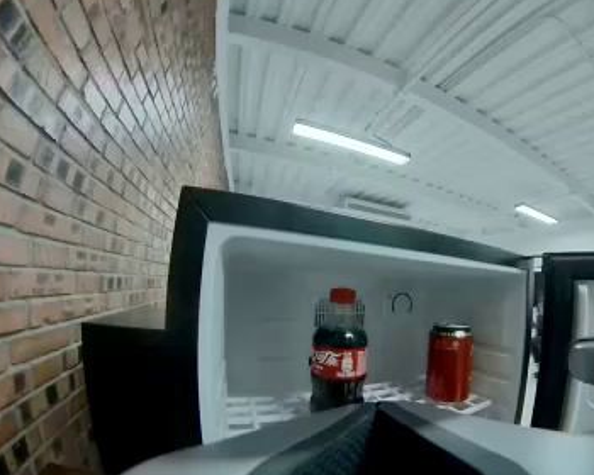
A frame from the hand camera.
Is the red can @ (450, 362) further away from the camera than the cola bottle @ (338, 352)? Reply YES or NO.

YES

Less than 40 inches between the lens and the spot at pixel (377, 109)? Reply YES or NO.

NO

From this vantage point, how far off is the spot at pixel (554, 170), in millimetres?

2060 millimetres

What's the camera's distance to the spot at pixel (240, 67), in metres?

1.98 metres

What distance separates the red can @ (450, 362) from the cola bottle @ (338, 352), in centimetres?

17 centimetres

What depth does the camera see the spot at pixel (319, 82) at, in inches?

80 inches

